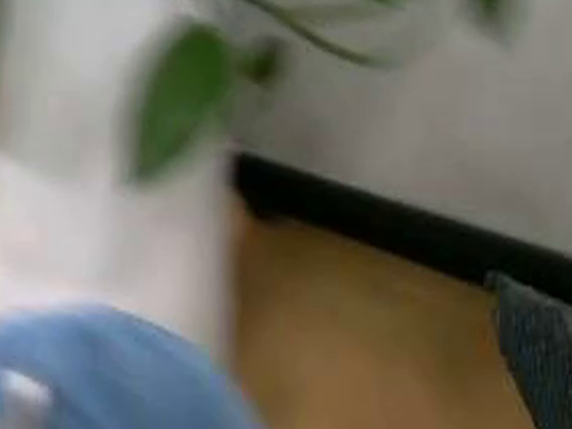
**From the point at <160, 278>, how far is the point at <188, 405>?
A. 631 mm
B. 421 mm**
B

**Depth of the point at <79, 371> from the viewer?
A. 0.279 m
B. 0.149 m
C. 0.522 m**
A

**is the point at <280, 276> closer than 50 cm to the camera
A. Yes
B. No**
B

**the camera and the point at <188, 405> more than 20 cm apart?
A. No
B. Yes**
B

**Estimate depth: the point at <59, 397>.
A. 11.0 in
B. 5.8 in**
A

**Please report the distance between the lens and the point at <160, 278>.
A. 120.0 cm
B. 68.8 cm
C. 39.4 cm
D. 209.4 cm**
B

